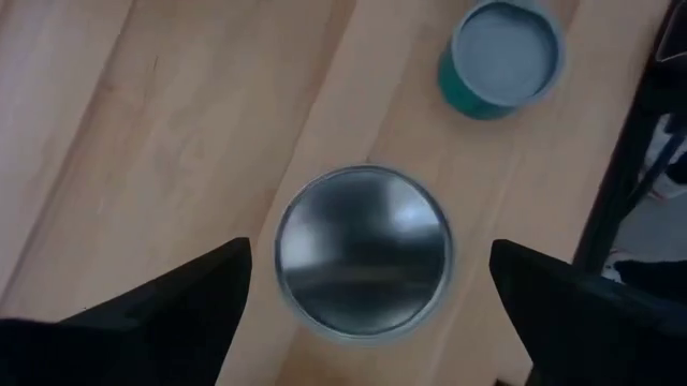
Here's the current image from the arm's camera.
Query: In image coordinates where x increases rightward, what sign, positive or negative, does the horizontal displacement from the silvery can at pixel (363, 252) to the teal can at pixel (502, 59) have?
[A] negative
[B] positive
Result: B
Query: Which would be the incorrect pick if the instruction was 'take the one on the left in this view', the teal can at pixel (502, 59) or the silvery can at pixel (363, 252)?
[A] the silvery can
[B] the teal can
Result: B
